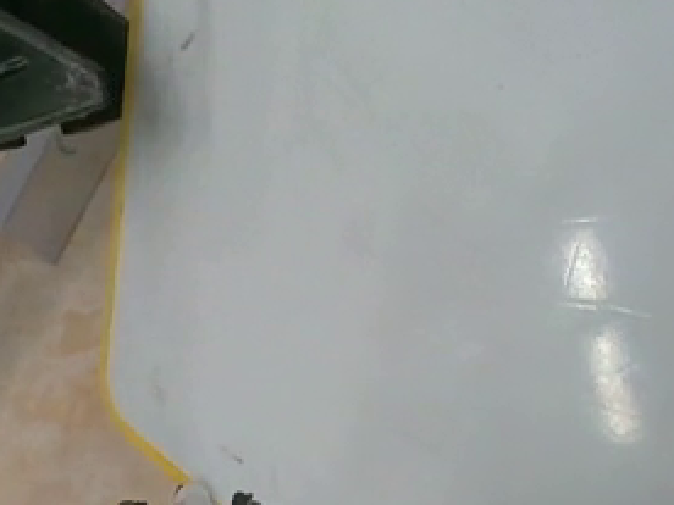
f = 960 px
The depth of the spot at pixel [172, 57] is 0.383 meters.
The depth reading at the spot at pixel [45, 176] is 0.547 meters.
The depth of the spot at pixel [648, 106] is 0.238 meters.
